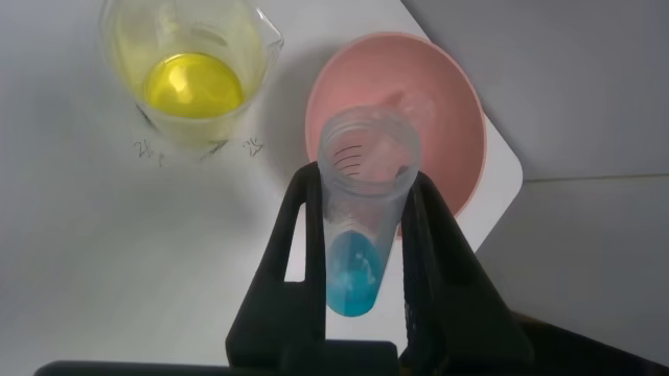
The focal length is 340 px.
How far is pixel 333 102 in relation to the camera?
268mm

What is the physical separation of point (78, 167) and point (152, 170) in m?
0.046

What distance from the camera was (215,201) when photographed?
0.268 m

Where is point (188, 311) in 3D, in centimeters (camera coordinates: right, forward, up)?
(-11.0, 26.0, -9.2)

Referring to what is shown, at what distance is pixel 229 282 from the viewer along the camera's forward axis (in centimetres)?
27.1

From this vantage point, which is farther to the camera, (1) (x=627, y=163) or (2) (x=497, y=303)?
(1) (x=627, y=163)

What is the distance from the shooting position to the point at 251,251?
277mm

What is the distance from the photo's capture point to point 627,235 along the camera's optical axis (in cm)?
35.8

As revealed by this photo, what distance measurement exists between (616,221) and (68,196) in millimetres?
501

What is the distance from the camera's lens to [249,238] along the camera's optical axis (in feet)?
0.907

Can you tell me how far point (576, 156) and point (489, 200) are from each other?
0.090m

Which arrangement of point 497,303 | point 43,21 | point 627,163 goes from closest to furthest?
point 497,303 → point 43,21 → point 627,163

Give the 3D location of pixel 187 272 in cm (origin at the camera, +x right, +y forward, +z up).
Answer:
(-11.1, 26.0, -6.2)

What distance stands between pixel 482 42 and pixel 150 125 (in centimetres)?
29.3

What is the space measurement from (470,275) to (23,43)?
30.7 centimetres

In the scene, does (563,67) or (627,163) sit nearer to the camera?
(563,67)

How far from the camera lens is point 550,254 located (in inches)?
18.98

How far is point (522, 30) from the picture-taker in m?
0.276

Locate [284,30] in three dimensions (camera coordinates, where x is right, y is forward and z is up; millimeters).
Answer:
(-41, 291, 138)

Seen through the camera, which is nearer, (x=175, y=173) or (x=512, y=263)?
(x=175, y=173)

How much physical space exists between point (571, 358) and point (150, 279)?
747 millimetres

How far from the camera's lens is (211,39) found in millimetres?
261

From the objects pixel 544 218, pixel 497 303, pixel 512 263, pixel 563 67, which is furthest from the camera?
pixel 512 263
